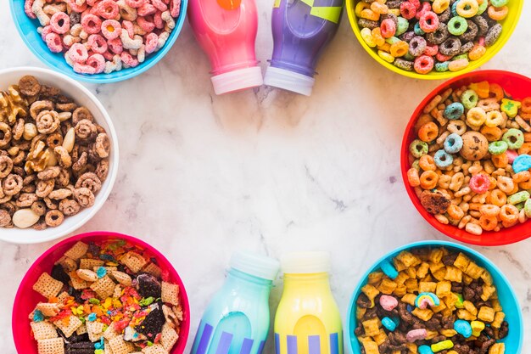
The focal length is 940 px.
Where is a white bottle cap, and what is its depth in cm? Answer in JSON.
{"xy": [237, 80], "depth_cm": 74.6}
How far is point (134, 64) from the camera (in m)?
0.74
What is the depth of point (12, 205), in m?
0.72
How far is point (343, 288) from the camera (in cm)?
77.6
